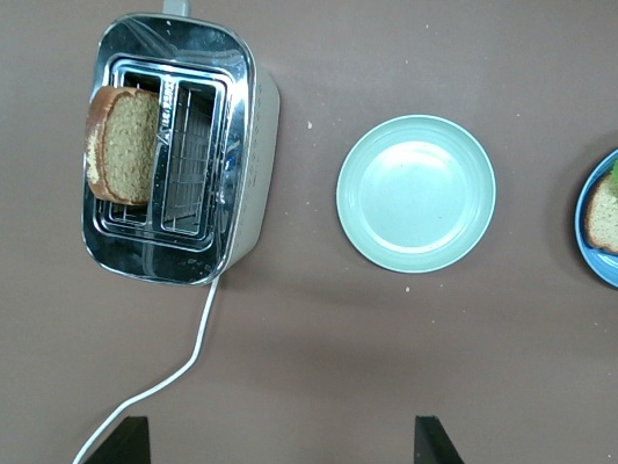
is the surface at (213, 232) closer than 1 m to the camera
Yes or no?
yes
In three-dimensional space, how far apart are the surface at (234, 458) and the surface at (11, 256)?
~0.44 m
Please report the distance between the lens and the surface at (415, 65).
~0.57 m
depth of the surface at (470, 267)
~0.60 m
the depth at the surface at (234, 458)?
~0.65 m
